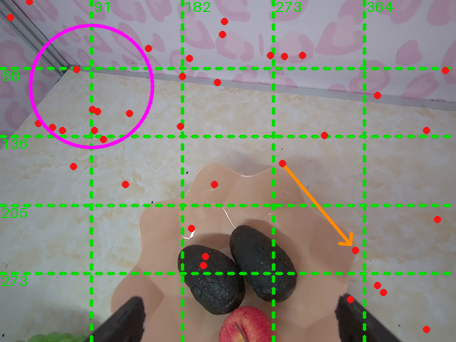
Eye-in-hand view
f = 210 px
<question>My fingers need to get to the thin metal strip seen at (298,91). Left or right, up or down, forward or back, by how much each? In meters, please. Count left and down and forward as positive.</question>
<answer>-0.12, -0.06, 0.37</answer>
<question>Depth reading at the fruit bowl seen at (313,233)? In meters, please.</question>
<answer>0.24</answer>
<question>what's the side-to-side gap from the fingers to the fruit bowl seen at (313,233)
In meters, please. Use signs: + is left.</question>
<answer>-0.09</answer>
